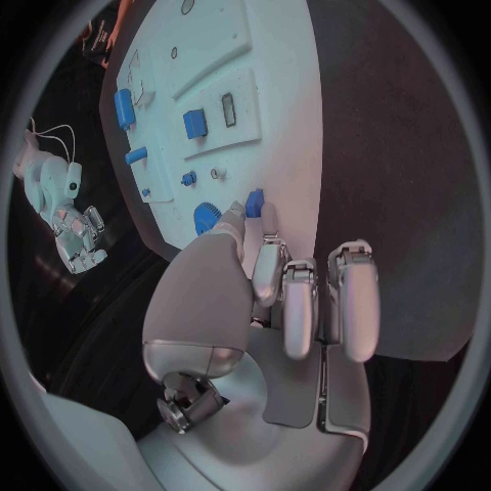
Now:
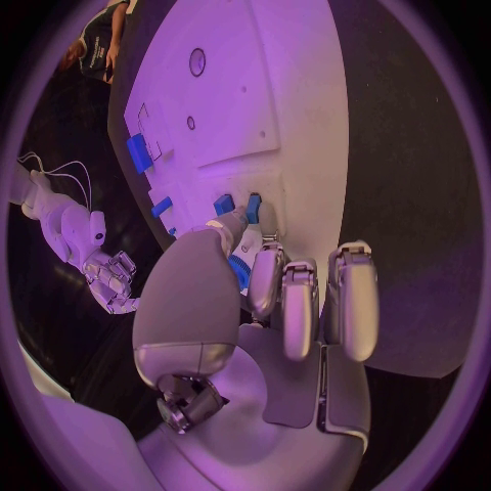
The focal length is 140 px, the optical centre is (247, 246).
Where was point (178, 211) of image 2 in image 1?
[153, 164]
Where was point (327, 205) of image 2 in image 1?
[305, 91]
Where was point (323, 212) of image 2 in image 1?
[301, 101]
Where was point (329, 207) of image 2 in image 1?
[307, 93]
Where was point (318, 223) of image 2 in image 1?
[297, 116]
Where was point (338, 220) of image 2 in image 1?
[319, 108]
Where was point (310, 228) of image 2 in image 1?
[289, 126]
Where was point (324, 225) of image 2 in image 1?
[305, 117]
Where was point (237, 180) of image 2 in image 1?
[211, 93]
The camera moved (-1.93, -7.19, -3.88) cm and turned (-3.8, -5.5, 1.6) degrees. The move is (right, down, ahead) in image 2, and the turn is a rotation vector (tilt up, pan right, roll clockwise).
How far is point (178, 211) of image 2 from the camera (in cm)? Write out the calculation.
In image 1: (153, 164)
Lens distortion: too large to triangulate
Estimated depth ≈ 24.7 cm
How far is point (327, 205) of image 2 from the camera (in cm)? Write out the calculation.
In image 1: (305, 91)
Lens distortion: too large to triangulate
Estimated depth ≈ 10.3 cm
